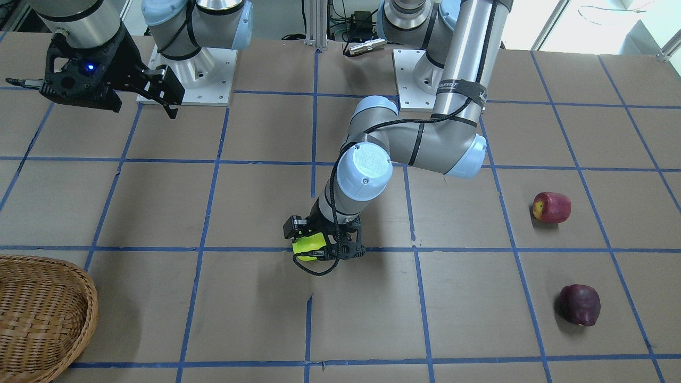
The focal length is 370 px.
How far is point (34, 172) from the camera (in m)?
0.914
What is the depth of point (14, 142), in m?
0.953
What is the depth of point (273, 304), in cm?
79.1
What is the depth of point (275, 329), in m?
0.765
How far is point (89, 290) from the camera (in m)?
0.720
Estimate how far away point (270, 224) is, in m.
0.877
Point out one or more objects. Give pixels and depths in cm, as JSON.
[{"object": "dark red apple", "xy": [581, 304], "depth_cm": 75.0}, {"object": "aluminium frame post", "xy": [315, 10], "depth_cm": 109.0}]
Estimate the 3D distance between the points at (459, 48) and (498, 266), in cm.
51.4
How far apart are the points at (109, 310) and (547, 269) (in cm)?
96.3
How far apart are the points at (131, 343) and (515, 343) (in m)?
0.780
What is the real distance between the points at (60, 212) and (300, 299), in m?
0.604
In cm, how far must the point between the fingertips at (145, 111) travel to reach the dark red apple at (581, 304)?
89.5
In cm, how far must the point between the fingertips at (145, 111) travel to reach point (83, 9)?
22.3
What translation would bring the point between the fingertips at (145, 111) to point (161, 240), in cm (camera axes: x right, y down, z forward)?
-8.8, 24.1, 23.5
